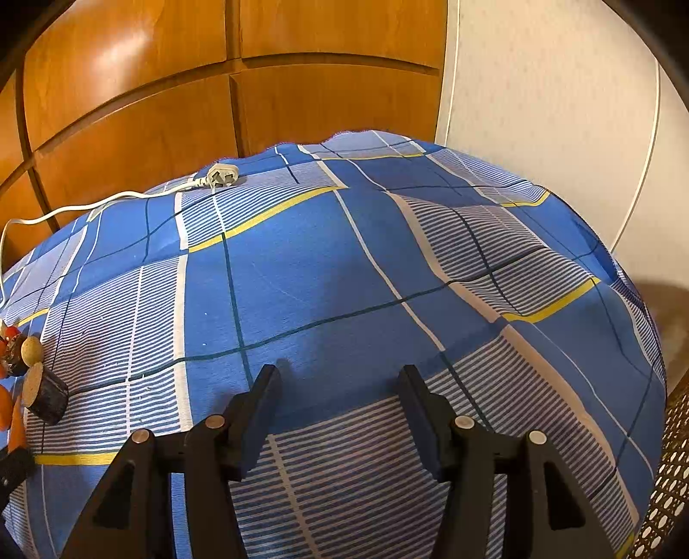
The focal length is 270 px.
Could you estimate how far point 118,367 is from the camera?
0.383 ft

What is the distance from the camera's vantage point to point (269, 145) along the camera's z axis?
1.202ft

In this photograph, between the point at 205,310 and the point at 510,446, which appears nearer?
the point at 510,446

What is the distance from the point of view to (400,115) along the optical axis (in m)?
0.410

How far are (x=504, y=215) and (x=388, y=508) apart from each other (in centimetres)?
29.7

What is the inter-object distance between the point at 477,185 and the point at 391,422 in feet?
1.075

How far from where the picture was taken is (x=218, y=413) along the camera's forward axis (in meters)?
0.107

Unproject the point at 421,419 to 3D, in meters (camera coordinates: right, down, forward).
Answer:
(0.028, 0.041, 0.080)

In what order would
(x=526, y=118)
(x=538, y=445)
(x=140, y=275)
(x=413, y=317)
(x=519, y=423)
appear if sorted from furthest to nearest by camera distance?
1. (x=526, y=118)
2. (x=140, y=275)
3. (x=413, y=317)
4. (x=519, y=423)
5. (x=538, y=445)

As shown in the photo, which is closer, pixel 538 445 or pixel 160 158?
pixel 538 445

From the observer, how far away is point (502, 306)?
14.8 centimetres

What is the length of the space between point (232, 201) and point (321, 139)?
0.278 m

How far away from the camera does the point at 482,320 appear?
141 millimetres

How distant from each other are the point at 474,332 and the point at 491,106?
452 mm

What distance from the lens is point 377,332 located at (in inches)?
5.57

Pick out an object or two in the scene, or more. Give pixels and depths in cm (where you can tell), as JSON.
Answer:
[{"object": "carrot", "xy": [16, 425]}, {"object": "white plug", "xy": [222, 176], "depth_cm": 25.6}]

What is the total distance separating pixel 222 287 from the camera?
0.163 metres

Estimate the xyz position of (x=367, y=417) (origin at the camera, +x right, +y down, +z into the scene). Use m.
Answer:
(0.012, 0.053, 0.109)
